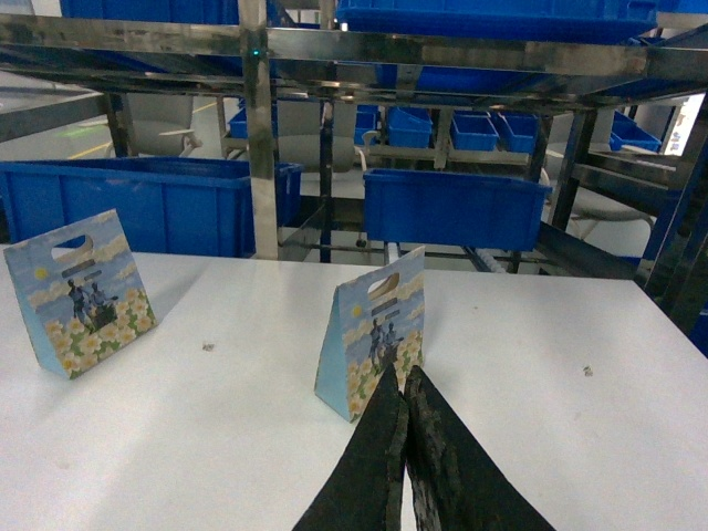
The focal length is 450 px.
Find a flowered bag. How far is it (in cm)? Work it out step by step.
Pixel: (84, 304)
Opposite edges: (56, 229), (103, 359)
Size in pixels = sqrt((103 - 56)^2 + (359 - 229)^2) = 138 px
Real size: about 15.6 cm
Distance from the camera = focal length * real size / size in pixels = 450 * 15.6 / 138 = 50.9 cm
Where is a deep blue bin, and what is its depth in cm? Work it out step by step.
Pixel: (416, 207)
Opposite edges: (365, 203), (540, 215)
Size in pixels = sqrt((540 - 365)^2 + (215 - 203)^2) = 175 px
Real size: about 42.5 cm
Distance from the camera = focal length * real size / size in pixels = 450 * 42.5 / 175 = 109.3 cm
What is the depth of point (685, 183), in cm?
70.3
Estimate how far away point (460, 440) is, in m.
0.076
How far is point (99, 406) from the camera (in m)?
0.457
